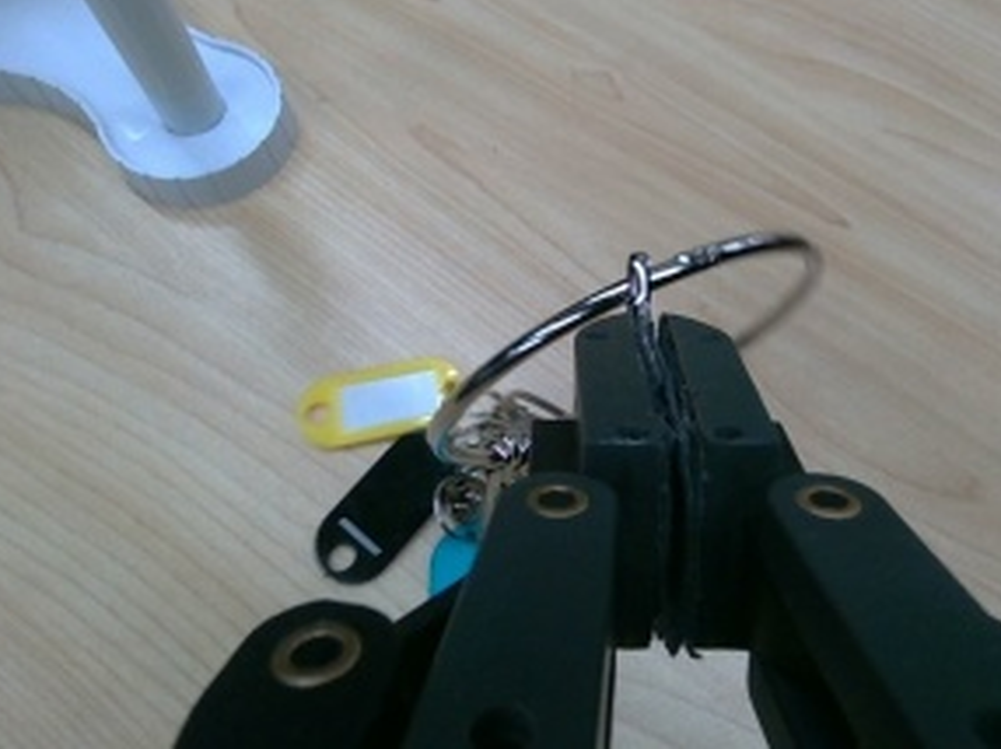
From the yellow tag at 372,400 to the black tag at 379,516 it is 1.3 in.
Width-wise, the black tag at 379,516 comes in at 0.8 in.
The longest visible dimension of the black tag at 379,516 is 1.6 in.
